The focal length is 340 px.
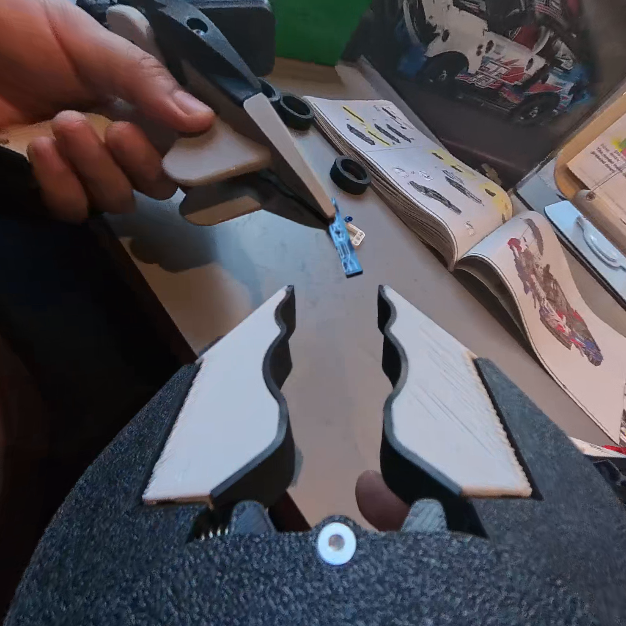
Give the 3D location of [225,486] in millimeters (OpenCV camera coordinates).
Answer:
(-16, 32, 63)

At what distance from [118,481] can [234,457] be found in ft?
0.069

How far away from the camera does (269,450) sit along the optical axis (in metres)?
0.069

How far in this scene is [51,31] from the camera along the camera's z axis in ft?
0.507

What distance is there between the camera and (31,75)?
160 millimetres

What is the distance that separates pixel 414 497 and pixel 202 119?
174 millimetres

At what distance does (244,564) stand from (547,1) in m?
0.597

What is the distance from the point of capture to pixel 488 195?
42.3cm

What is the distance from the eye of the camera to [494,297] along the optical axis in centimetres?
36.0

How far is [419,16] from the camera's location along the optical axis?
50.4cm

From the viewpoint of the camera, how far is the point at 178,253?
23.6cm

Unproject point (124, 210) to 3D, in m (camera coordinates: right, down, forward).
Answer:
(-0.100, -0.054, 0.195)

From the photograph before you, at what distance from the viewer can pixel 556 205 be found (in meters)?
0.600

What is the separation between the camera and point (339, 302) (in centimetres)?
26.9

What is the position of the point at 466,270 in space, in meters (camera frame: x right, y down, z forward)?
(0.158, -0.042, 0.339)

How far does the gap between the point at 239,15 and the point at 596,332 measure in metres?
0.499

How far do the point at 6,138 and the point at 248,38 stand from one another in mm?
157

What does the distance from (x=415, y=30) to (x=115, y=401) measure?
623 millimetres
